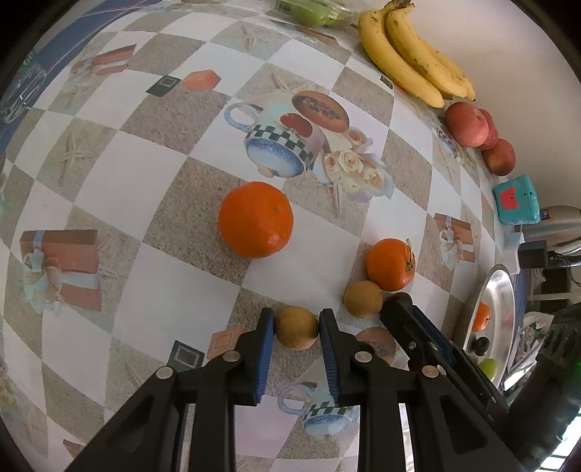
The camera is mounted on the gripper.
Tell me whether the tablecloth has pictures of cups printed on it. Yes, cups are printed on the tablecloth.
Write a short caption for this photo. A black robotic gripper reaches over a checkered tablecloth to a small round fruit, with more fruit nearby.
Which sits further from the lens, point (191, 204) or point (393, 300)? Point (393, 300)
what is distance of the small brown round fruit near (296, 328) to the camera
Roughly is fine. 0.11 m
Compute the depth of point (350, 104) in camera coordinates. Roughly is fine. 0.17 m
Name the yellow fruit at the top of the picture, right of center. Bananas
